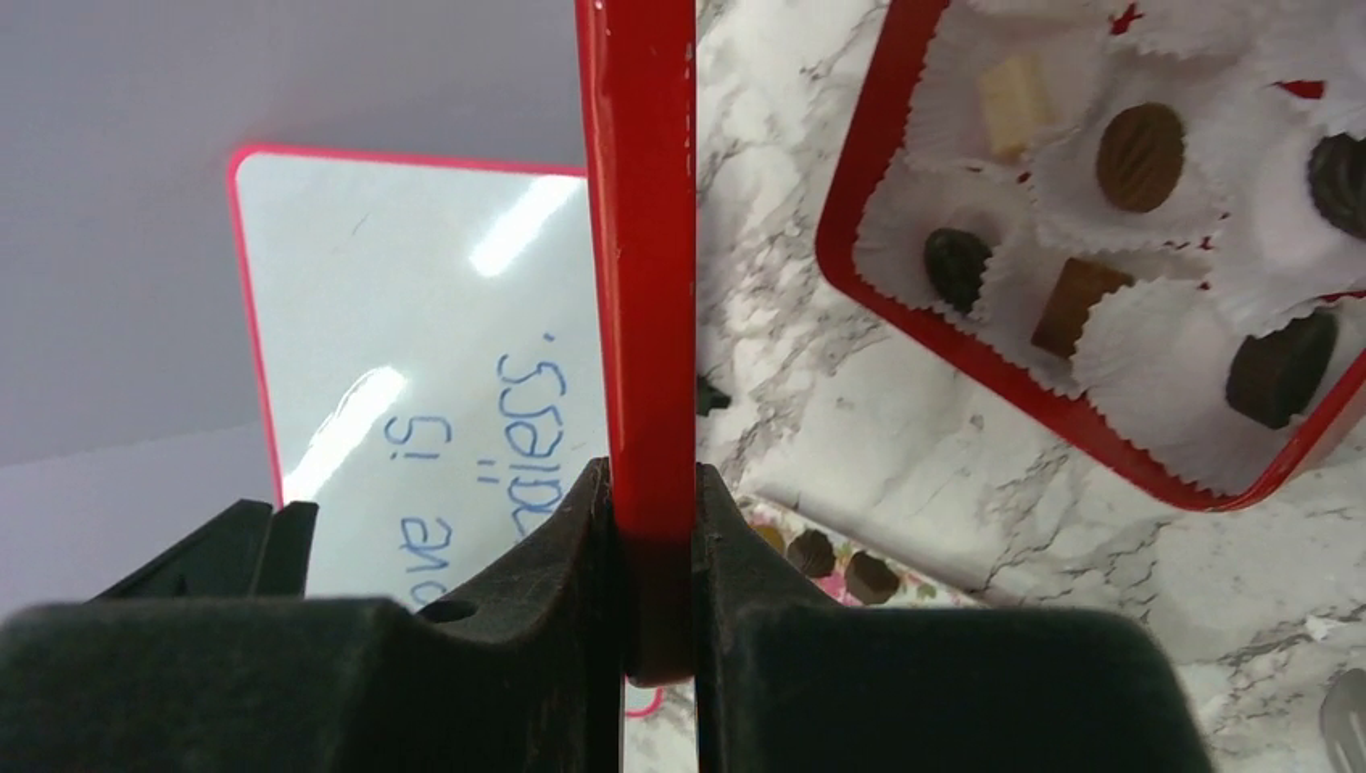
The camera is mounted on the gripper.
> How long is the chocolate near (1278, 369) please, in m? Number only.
0.033
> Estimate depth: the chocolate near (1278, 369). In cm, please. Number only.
20.9
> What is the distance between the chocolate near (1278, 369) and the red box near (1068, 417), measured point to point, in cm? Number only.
5.8
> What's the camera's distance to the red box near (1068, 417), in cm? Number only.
24.0
